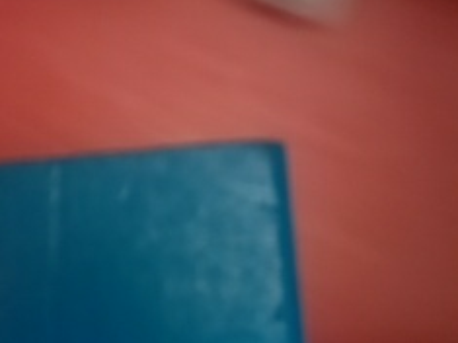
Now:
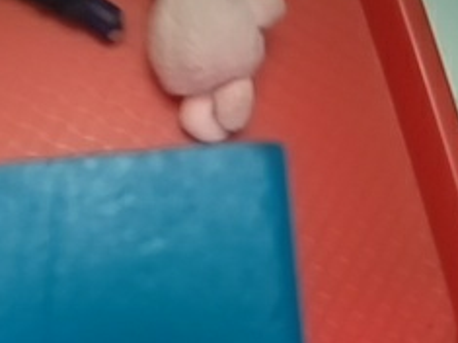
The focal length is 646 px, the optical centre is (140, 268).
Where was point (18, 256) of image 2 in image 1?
moved
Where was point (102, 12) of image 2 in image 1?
out of view
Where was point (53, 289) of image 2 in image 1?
moved
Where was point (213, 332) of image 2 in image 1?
moved
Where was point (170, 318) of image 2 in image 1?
moved
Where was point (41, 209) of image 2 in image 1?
moved
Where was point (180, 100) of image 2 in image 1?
out of view
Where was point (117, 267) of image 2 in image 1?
moved
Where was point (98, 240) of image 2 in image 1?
moved
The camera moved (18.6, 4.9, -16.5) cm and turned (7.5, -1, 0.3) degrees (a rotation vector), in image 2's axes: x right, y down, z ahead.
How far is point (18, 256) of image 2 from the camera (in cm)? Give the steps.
In image 1: it moved, so can't triangulate
Estimated depth: about 7.1 cm
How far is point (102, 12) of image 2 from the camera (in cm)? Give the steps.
In image 1: out of view, so can't triangulate
Estimated depth: about 24.4 cm
